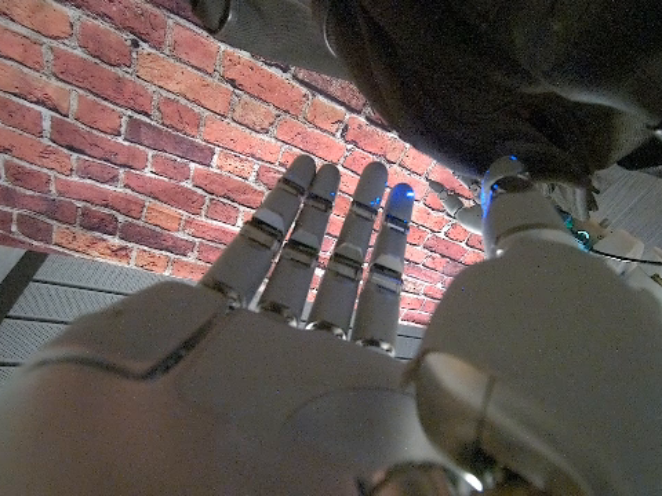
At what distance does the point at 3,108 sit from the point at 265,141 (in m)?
0.53

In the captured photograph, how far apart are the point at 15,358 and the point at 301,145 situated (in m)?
1.36

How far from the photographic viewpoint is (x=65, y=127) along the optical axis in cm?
73.1

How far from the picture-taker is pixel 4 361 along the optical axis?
1.22 meters

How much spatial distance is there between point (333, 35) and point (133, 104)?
2.414 ft

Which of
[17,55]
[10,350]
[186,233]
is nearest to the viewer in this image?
[17,55]

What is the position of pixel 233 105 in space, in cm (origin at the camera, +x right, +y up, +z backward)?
(-22.0, 30.1, -73.2)

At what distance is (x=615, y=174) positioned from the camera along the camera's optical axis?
1.66m

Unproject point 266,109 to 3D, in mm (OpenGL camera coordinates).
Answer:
(-147, 300, -743)

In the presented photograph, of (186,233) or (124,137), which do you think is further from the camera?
(186,233)

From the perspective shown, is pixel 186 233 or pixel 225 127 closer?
pixel 225 127

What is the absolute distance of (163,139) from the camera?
2.495ft

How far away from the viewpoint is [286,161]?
0.83 metres

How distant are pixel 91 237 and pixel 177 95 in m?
0.45

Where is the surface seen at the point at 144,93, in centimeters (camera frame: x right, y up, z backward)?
(-40.0, 30.8, -70.3)

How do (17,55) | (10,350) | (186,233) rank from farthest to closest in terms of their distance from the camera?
(10,350) > (186,233) > (17,55)

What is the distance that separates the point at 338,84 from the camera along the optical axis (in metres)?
0.73

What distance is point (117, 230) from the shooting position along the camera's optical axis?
87.5 centimetres

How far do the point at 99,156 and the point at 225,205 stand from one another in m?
0.29

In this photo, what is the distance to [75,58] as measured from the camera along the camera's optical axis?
0.66m

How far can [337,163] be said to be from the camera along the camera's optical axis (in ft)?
2.77

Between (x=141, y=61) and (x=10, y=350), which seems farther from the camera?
(x=10, y=350)

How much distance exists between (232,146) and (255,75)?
16.6 centimetres
